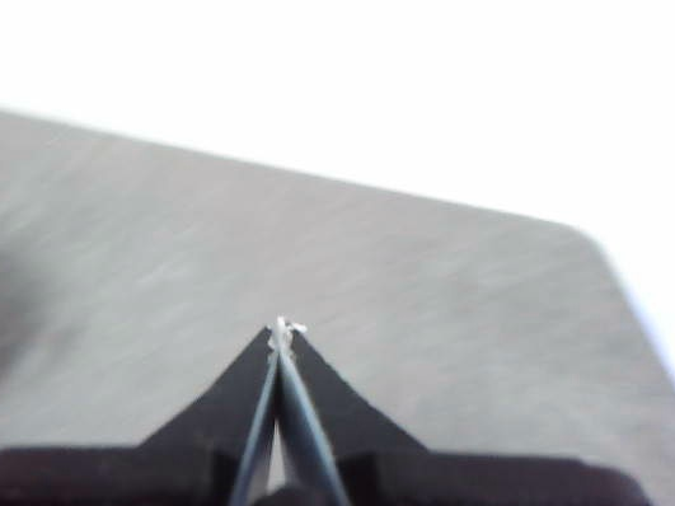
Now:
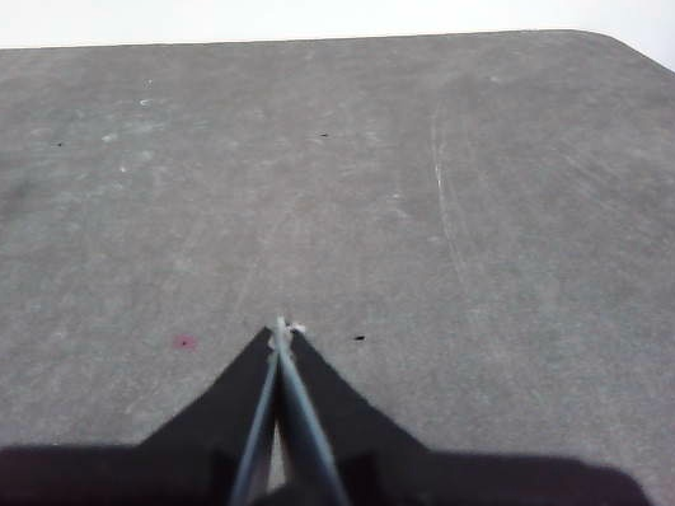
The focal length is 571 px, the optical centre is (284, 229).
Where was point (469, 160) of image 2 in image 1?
[444, 388]
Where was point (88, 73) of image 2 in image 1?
[139, 180]
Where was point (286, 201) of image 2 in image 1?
hidden
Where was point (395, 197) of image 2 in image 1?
hidden
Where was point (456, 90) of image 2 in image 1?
[453, 289]
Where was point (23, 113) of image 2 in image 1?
[77, 227]
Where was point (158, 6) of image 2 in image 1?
[213, 124]
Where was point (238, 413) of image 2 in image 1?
on the gripper
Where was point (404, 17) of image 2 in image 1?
[428, 182]
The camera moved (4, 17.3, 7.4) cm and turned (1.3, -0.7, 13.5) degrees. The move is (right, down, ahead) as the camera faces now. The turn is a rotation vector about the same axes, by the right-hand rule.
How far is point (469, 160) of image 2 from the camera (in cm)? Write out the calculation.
Match in image 1: (444, 388)
Lens distortion: small
Corrected for the turn = (444, 388) rotated by (-1.3, 0.7, -13.5) degrees = (487, 359)
Parallax in y = 359 - 160 = 199 px
Pixels from centre = 359 - 229 = 130 px
Depth = (focal length × move down - pixels from centre × move ahead) / parallax = (571 × 17.3 - 130 × 7.4) / 199 = (9878.3 - 962) / 199 = 8916.3 / 199 = 44.8 cm
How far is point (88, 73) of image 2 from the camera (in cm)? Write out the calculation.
Match in image 1: (139, 180)
Lens distortion: small
Corrected for the turn = (139, 180) rotated by (-1.3, 0.7, -13.5) degrees = (141, 227)
Parallax in y = 227 - 73 = 154 px
Pixels from centre = 227 - 229 = -2 px
Depth = (focal length × move down - pixels from centre × move ahead) / parallax = (571 × 17.3 - (-2) × 7.4) / 154 = (9878.3 - (-14.8)) / 154 = 9893.1 / 154 = 64.2 cm
